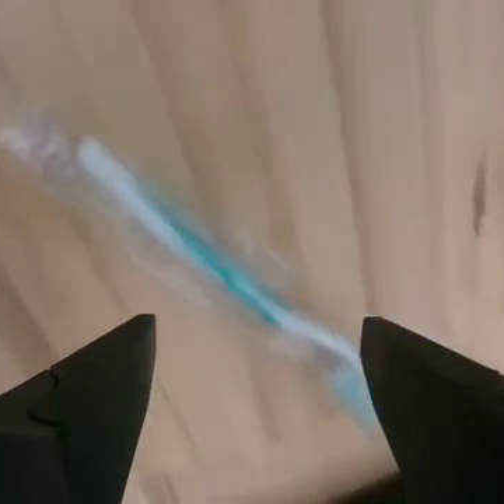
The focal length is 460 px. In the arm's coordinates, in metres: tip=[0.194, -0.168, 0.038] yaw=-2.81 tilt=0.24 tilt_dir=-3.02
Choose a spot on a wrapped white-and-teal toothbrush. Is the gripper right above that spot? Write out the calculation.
Wrapped white-and-teal toothbrush: pixel (186, 252)
Going straight down, the gripper lands at: (219, 248)
Offset right in the picture: about -0.012 m
Offset up in the picture: about 0.000 m
Picture right, in the arm's axes = (cos(yaw), sin(yaw)) = (cos(-2.81), sin(-2.81)) = (-0.946, -0.326)
Picture up, in the arm's axes = (-sin(yaw), cos(yaw)) = (0.326, -0.946)
Move = offset right * picture right + offset up * picture up = -0.012 * (-0.946, -0.326) + 0.000 * (0.326, -0.946) = (0.011, 0.004) m
Goal = tip + move = (0.194, -0.168) + (0.011, 0.004) = (0.205, -0.164) m
Length of the move = sqrt(0.011^2 + 0.004^2) = 0.012 m
Lined up (within 0.02 m)? 0.012 < 0.02, so yes
